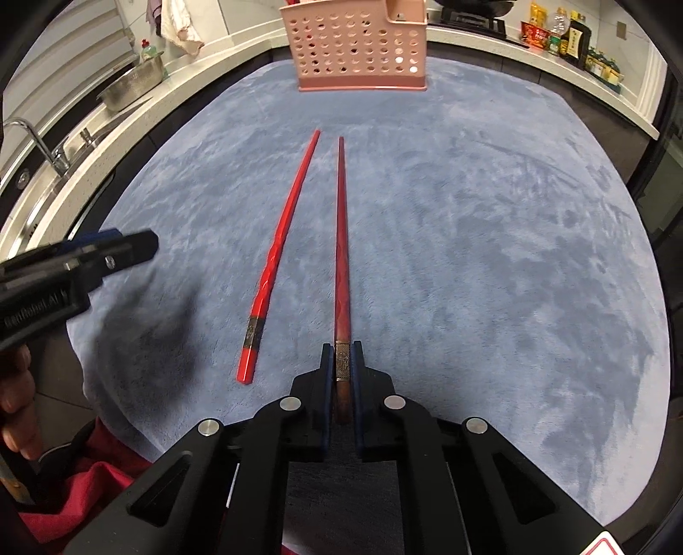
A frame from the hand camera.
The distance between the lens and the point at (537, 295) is 14 cm.
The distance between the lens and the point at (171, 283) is 18 cm.
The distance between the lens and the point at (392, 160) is 20 cm.
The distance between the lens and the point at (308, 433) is 7 cm.
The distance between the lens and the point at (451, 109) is 24 cm.
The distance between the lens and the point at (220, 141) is 27 cm.
